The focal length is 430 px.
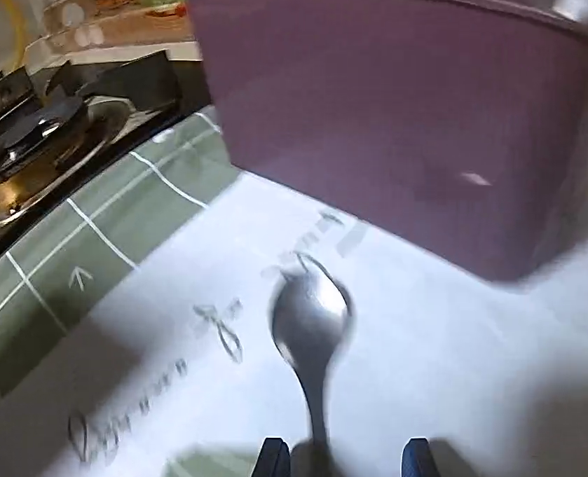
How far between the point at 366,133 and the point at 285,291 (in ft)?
0.226

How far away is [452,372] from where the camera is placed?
0.431 feet

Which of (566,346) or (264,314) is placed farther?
(264,314)

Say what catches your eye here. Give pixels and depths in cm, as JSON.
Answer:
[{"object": "purple utensil holder", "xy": [395, 147], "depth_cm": 15.2}, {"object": "metal spoon", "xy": [310, 306], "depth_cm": 16.3}, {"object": "gas stove", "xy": [18, 147], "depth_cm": 28.9}]

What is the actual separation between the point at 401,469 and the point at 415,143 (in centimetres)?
10.8

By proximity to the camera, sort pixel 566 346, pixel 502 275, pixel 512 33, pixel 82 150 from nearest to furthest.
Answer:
pixel 512 33 → pixel 566 346 → pixel 502 275 → pixel 82 150

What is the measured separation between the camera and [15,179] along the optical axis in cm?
26.6

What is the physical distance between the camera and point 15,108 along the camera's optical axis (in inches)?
20.95

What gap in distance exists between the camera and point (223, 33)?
18.0cm

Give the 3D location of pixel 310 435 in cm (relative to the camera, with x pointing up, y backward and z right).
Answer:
(-6.1, -12.5, 0.4)

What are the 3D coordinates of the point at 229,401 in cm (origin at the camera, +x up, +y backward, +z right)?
(-5.5, -13.9, -2.3)

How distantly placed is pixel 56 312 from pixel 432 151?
183 millimetres

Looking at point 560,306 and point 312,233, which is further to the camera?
point 312,233

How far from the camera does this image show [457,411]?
121 millimetres

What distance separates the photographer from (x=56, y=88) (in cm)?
36.0

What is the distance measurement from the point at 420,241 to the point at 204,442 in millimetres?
113

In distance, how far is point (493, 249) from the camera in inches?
5.72

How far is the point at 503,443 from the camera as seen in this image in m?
0.110
